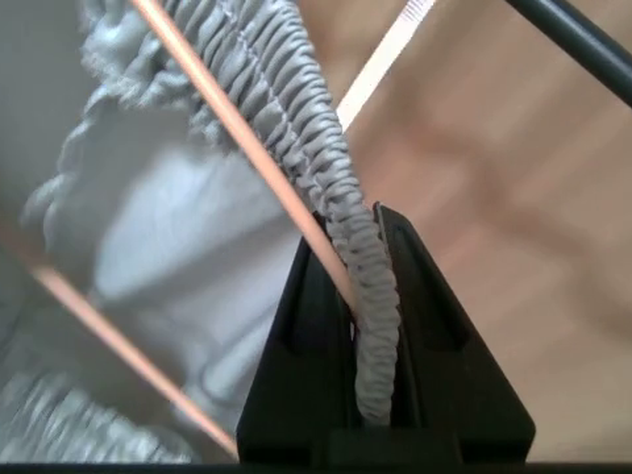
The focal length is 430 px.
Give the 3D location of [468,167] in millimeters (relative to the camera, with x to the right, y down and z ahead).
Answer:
(212, -96, 586)

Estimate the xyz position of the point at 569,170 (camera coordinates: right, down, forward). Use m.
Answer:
(0.315, -0.083, 0.516)

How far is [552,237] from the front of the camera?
56.6 cm

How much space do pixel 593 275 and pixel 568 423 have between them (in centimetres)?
28.1

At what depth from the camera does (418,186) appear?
2.107ft

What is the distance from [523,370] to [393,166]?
0.395 meters

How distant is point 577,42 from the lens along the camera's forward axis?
25.9 cm

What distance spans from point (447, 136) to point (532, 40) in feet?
0.505

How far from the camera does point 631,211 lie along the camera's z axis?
0.501 m

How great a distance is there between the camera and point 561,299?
0.596 meters

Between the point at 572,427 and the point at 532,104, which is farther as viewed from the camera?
the point at 572,427

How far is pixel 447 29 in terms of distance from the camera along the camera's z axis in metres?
0.516

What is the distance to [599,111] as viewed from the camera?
464mm

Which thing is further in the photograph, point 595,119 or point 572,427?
point 572,427

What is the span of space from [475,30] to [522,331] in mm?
443

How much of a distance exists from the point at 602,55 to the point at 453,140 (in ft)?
1.077

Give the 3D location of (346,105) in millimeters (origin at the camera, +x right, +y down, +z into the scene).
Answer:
(47, -199, 643)

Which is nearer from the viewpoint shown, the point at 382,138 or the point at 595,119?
the point at 595,119

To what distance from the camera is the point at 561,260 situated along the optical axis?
573 mm

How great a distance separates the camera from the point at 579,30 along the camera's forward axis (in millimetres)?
257

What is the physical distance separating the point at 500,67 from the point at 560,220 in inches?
8.41
